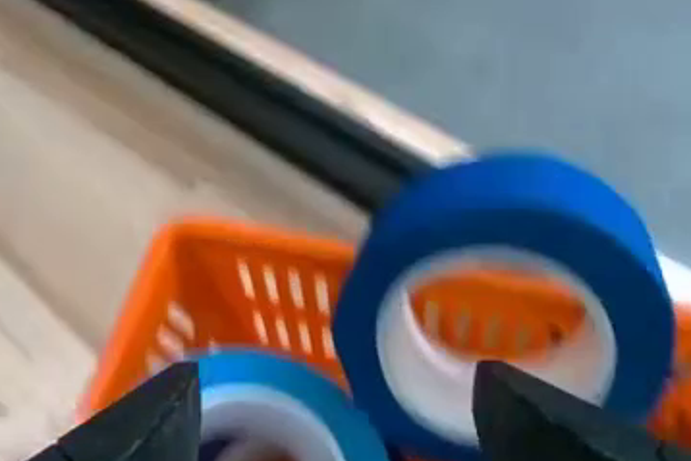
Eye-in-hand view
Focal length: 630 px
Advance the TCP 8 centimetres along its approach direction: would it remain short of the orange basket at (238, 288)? nope
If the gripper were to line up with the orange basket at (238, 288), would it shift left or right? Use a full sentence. The side of the gripper that the orange basket at (238, 288) is on is the left.
